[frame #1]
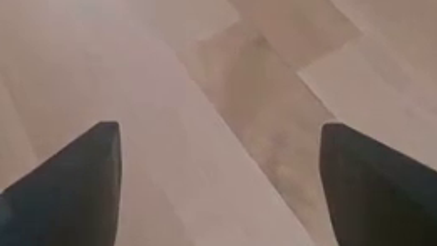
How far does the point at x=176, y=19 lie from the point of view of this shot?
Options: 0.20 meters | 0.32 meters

0.32 meters

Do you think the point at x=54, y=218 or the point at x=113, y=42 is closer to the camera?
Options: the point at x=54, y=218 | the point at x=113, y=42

the point at x=54, y=218

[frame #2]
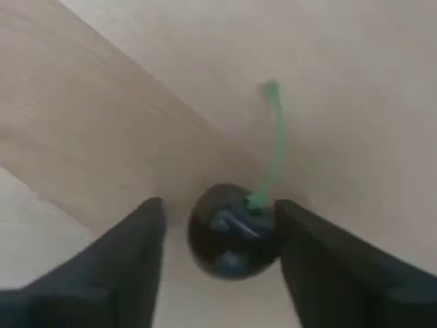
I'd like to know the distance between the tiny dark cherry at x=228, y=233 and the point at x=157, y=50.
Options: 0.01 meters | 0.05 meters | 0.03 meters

0.05 meters

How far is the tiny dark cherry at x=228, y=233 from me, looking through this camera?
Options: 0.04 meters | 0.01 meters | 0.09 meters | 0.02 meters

0.09 meters

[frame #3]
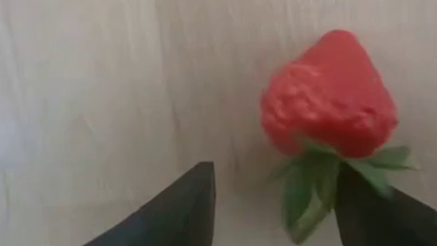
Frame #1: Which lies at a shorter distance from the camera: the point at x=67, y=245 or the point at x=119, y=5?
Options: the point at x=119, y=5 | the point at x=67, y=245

the point at x=67, y=245

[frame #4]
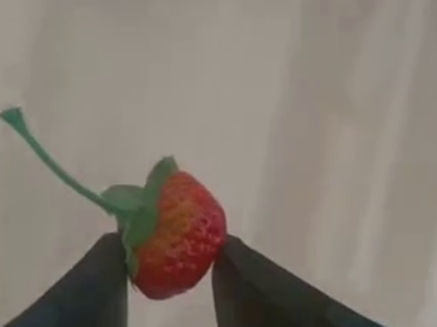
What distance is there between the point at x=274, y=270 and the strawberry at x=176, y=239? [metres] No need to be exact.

0.02 meters

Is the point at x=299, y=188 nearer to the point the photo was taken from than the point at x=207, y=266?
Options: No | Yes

No

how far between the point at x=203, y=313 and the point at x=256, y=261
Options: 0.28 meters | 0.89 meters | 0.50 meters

0.28 meters

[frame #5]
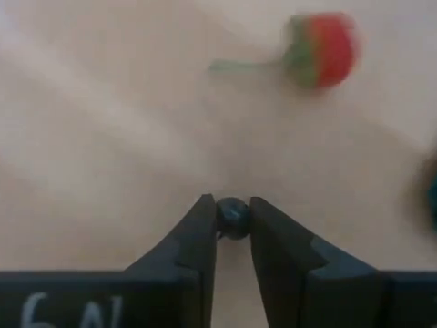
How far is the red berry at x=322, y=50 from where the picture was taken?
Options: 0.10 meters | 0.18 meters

0.10 meters

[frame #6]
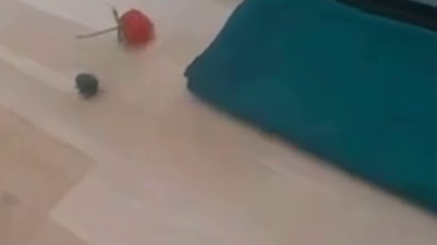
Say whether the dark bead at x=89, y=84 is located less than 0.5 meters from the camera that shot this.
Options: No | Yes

Yes

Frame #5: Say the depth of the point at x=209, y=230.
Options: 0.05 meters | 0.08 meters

0.08 meters

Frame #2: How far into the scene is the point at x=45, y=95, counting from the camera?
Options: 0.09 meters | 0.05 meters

0.09 meters

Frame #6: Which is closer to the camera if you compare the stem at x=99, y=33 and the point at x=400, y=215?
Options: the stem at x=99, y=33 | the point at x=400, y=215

the point at x=400, y=215

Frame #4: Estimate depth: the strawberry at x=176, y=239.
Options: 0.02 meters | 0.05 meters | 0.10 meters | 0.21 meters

0.10 meters

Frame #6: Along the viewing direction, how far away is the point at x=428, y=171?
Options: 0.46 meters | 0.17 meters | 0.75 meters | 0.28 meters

0.28 meters

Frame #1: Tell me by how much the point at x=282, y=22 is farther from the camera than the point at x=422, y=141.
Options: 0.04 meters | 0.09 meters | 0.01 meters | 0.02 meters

0.04 meters

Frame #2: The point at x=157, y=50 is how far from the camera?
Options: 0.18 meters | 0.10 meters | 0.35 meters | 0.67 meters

0.10 meters

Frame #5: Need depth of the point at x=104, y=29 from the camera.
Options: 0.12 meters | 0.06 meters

0.12 meters

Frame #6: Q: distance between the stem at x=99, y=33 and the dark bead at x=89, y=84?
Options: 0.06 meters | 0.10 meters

0.06 meters

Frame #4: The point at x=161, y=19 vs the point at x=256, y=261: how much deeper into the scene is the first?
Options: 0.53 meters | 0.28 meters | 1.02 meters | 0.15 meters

0.28 meters

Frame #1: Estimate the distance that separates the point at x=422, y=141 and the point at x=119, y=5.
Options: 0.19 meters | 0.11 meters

0.19 meters

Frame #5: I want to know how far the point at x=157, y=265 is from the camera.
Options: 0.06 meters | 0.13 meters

0.06 meters

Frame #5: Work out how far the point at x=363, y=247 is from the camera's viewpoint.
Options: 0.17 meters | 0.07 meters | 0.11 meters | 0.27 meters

0.11 meters

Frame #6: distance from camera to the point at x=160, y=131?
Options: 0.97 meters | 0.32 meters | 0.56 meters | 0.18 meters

0.32 meters

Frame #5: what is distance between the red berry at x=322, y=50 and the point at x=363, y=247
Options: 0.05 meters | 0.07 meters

0.07 meters

